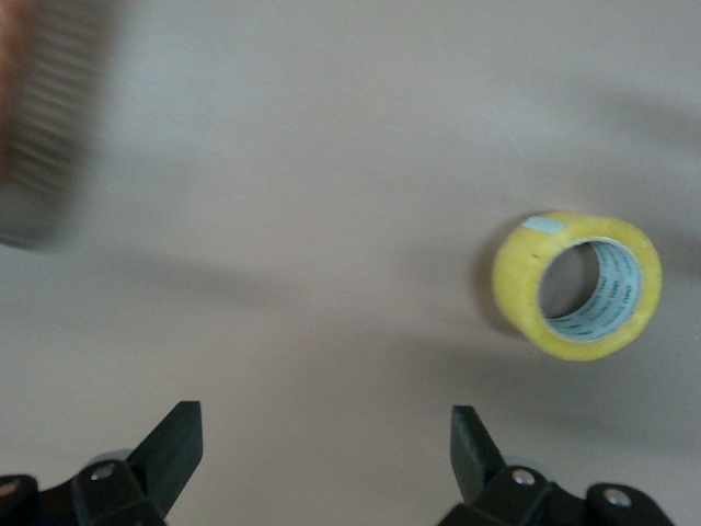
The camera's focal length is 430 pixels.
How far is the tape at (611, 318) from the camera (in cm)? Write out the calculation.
True span ≈ 12.4 cm
Opposite edges: (492, 274), (659, 298)
Span in pixels = √((659 − 492)² + (298 − 274)²) = 169 px
Depth = focal length × true span ÷ span in pixels = 430 × 12.4 ÷ 169 = 31.6 cm
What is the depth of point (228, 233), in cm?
33.5
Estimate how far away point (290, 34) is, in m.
0.307
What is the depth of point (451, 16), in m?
0.310
